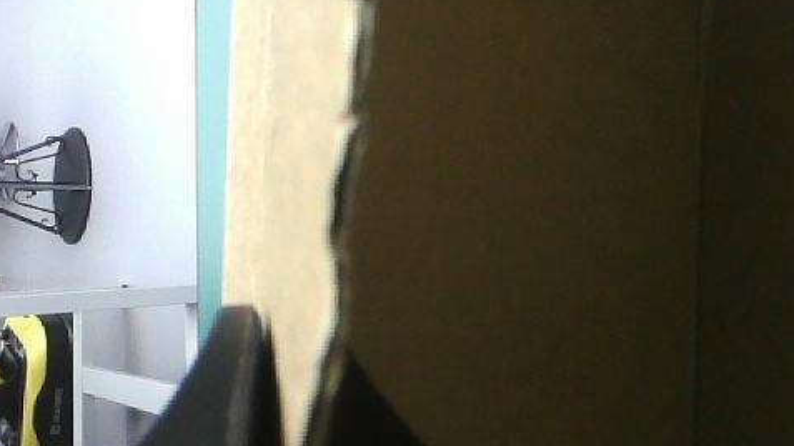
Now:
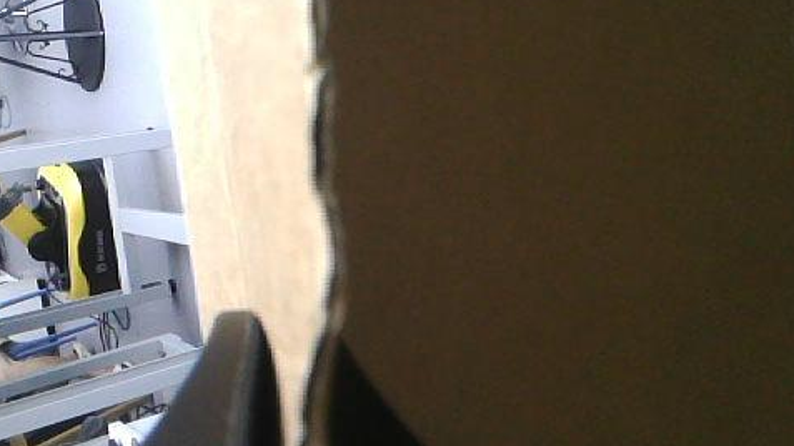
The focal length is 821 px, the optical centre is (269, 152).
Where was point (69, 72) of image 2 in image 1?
[51, 223]
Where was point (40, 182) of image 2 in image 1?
[6, 332]
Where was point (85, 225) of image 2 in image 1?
[45, 382]
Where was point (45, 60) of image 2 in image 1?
[30, 209]
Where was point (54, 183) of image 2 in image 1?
[19, 335]
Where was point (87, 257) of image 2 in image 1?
[42, 416]
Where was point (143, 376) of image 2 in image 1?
out of view
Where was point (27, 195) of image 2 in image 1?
out of view
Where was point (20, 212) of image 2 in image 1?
out of view
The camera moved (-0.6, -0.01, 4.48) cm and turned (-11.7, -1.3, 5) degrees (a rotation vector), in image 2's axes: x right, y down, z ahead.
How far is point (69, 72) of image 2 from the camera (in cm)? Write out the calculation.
In image 1: (51, 223)
Lens distortion: small
Corrected for the turn = (51, 223) rotated by (11.7, 1.3, -5) degrees = (70, 73)
Shift in x = 70 − 69 = 1 px, too small to triangulate
Depth by eye ≈ 364.4 cm
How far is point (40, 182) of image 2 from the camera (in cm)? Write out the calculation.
In image 1: (6, 332)
Lens distortion: small
Corrected for the turn = (6, 332) rotated by (11.7, 1.3, -5) degrees = (42, 182)
Shift in x = 42 − 40 = 2 px, too small to triangulate
Depth by eye ≈ 344.7 cm
